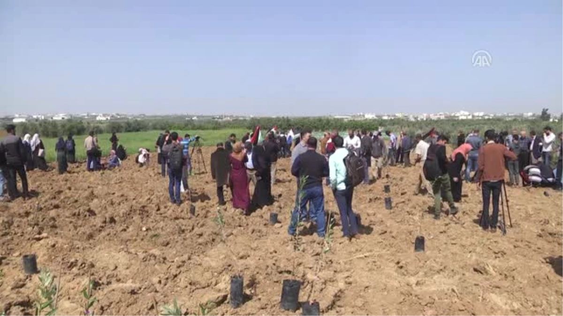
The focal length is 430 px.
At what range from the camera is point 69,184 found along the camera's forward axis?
12891 millimetres

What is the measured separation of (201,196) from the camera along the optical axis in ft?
35.6

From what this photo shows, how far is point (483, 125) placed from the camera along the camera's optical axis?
164 ft

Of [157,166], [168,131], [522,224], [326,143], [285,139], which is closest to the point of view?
[522,224]

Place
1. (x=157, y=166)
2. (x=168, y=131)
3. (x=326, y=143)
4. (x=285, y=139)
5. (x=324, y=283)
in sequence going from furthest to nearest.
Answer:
(x=285, y=139)
(x=157, y=166)
(x=168, y=131)
(x=326, y=143)
(x=324, y=283)

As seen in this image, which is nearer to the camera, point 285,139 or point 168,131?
point 168,131

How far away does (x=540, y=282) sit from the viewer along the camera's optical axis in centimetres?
548

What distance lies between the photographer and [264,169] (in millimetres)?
9031

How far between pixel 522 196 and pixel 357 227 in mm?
5767

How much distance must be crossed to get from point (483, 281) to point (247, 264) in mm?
3097

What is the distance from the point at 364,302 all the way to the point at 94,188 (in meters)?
9.48

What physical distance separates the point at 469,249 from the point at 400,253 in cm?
114

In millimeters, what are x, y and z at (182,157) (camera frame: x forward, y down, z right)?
(9367, -20, -2167)

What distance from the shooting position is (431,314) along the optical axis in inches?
179

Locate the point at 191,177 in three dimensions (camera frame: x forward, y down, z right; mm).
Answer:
(14383, 661, -3012)

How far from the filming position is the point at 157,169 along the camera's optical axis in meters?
17.0

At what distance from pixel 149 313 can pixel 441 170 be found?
5909mm

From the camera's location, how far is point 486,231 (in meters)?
7.61

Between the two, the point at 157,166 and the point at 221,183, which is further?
the point at 157,166

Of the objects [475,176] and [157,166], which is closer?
[475,176]

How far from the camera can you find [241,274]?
18.5 ft

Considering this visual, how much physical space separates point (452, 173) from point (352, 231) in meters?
3.38

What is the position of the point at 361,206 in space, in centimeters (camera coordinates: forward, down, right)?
(980, 112, 184)
